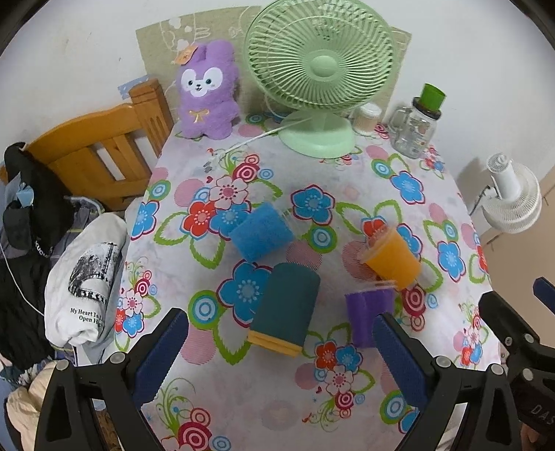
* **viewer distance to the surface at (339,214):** 38 cm.
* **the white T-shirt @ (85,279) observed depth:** 37 cm.
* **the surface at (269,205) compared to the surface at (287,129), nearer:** The surface at (269,205).
